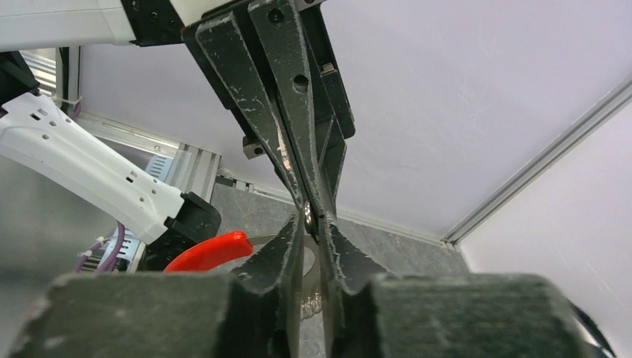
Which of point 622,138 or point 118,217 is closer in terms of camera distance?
point 118,217

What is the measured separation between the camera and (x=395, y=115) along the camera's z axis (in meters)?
0.694

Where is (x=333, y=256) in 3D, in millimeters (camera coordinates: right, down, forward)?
(5, 22, 92)

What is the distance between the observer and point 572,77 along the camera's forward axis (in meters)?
0.664

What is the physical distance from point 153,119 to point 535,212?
2.971 ft

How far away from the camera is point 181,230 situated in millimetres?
382

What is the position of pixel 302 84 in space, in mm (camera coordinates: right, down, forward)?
(-6, -49, 164)

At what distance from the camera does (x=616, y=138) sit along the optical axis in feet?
2.226

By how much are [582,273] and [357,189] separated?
508mm

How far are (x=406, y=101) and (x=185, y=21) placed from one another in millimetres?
581

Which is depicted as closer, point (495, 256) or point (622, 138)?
point (622, 138)

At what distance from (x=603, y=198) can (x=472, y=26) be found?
46.0 cm

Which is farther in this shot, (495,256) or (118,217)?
(495,256)

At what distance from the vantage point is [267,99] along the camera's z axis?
0.164m

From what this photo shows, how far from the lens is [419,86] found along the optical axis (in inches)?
25.77

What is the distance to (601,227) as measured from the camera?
0.659 m

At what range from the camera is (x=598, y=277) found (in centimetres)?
64.4
